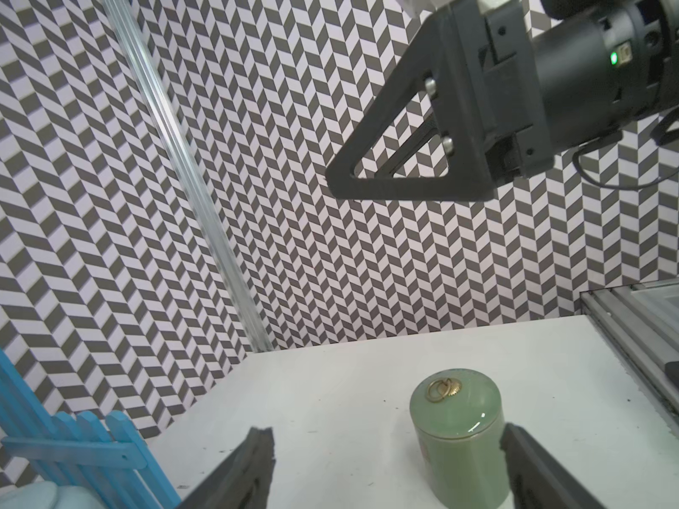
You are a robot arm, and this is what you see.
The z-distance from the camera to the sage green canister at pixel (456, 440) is 20.5 cm.
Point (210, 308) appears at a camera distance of 67.7 cm.
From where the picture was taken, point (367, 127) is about 13.4 cm away.
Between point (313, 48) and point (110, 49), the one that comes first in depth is point (313, 48).
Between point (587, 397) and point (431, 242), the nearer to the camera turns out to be point (587, 397).
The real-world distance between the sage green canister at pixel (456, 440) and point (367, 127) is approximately 21.7 cm.
